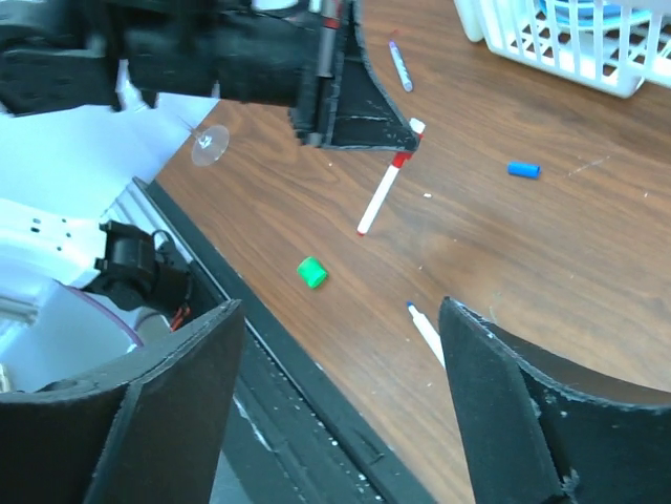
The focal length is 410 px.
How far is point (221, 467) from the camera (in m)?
0.459
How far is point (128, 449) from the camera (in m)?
0.071
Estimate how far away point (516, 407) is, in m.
0.083
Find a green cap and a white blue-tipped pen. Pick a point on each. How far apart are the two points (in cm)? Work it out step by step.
Green cap: at (312, 273), depth ≈ 48.9 cm
White blue-tipped pen: at (423, 324), depth ≈ 42.0 cm
Gap across the image ≈ 12.7 cm
Depth gap = 48.9 - 42.0 = 6.9 cm
Distance = √(gap across the image² + depth gap²) = √(12.7² + 6.9²) = 14.5 cm
